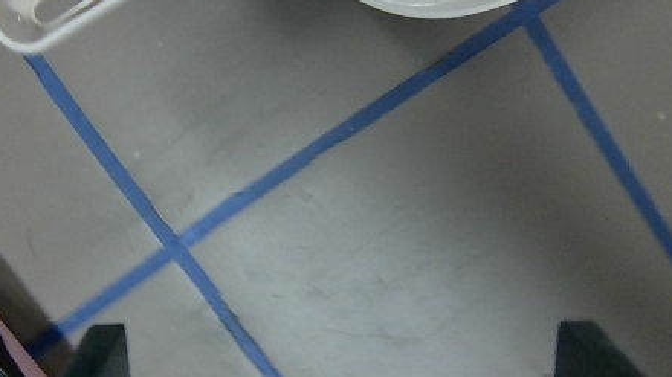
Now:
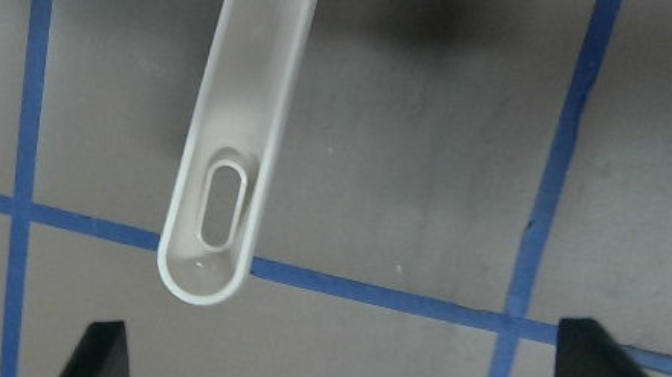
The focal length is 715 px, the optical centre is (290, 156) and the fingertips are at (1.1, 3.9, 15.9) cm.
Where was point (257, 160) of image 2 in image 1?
out of view
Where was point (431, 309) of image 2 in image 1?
[135, 197]
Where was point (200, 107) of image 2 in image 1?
out of view
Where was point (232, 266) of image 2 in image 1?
[42, 39]
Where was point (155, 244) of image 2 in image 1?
out of view
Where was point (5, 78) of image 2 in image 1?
out of view
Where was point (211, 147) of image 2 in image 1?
out of view
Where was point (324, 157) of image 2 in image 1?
[151, 46]
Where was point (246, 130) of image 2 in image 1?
out of view
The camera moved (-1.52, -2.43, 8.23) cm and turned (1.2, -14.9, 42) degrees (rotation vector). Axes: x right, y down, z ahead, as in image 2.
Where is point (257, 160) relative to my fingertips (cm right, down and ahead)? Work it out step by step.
In image 1: out of view, so can't triangulate
Estimated depth ≈ 25.1 cm
Right of the camera = (x − centre x) × depth / focal length = (257 − 290) × 25.1 / 715 = -1.2 cm
Down from the camera = (y − centre y) × depth / focal length = (160 − 156) × 25.1 / 715 = 0.1 cm
Offset = (right, down, depth) − fingertips = (-1.2, 0.1, 25.1) − (1.1, 3.9, 15.9) = (-2.3, -3.8, 9.2) cm
Between the fingers? no
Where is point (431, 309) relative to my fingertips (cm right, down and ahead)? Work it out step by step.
In image 1: (135, 197)
Lens distortion: small
With the camera's turn undone = (135, 197) rotated by (-1.2, 14.9, -42) degrees = (379, 237)
Parallax in y = 237 − 309 = -72 px
Pixels from centre = 237 − 156 = 81 px
Depth = (focal length × move down − pixels from centre × move ahead) / parallax = (715 × (-2.43) − 81 × 8.23) / (-72) = (-1737.45 − 666.63) / (-72) = -2404.08 / (-72) = 33.4 cm
Right of the camera = (x − centre x) × depth / focal length = (431 − 290) × 33.4 / 715 = 6.6 cm
Down from the camera = (y − centre y) × depth / focal length = (309 − 156) × 33.4 / 715 = 7.1 cm
Offset = (right, down, depth) − fingertips = (6.6, 7.1, 33.4) − (1.1, 3.9, 15.9) = (5.5, 3.2, 17.5) cm
Between the fingers? no
